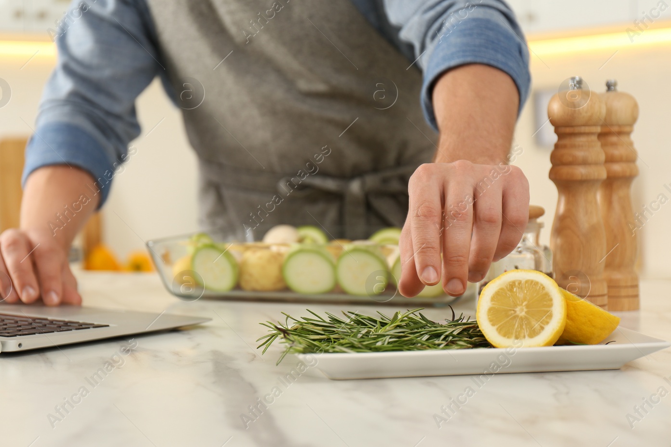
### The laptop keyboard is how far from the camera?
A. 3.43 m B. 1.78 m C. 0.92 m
C

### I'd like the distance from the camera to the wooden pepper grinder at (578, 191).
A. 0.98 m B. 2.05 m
A

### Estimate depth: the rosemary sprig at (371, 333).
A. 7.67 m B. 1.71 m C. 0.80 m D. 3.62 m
C

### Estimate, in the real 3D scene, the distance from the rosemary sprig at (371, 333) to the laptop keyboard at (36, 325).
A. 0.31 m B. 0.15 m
A

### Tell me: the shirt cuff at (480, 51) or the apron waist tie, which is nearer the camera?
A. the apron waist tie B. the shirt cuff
B

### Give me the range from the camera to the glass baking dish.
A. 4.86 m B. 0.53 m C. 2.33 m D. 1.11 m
D

